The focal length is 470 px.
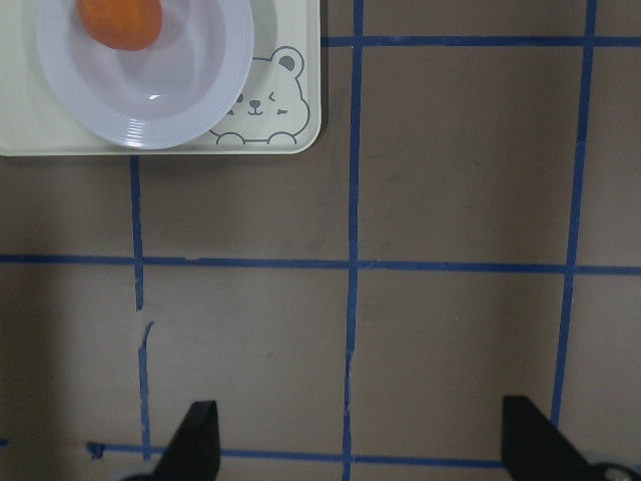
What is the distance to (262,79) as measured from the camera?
493mm

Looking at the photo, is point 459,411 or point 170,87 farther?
point 459,411

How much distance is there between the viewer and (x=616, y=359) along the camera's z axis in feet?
1.718

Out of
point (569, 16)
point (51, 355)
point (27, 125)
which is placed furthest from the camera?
point (51, 355)

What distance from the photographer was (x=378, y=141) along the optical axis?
49.9 cm

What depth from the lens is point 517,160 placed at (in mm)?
496

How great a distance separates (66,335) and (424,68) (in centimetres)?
50.3

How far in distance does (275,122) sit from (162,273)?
211 millimetres

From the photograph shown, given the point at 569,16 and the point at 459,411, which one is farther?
the point at 459,411

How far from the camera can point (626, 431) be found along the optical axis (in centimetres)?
53.6

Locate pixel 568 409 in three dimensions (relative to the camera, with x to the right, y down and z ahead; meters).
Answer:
(0.283, 0.195, 0.535)

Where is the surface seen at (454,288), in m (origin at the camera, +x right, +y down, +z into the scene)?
(0.147, 0.053, 0.520)

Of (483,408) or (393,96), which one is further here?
(483,408)

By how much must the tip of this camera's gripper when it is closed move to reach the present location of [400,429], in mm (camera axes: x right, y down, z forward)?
(79, 165, 388)

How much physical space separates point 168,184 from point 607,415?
0.564 m

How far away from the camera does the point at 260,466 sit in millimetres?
563

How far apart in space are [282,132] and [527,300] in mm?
326

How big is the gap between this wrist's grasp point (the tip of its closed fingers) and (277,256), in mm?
369

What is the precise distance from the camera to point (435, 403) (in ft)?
1.776

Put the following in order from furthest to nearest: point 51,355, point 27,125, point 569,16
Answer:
1. point 51,355
2. point 27,125
3. point 569,16

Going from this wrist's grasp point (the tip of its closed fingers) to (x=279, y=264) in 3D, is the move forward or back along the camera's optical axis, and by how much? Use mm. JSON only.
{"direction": "forward", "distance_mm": 363}

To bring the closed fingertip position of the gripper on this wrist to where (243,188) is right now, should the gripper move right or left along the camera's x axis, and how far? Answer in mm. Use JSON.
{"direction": "left", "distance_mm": 98}

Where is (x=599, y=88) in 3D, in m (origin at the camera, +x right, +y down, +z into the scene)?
(0.287, -0.157, 0.480)

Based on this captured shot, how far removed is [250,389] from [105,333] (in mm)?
181

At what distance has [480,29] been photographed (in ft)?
1.566

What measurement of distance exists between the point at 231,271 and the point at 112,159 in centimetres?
17.9

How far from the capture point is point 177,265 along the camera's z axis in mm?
526
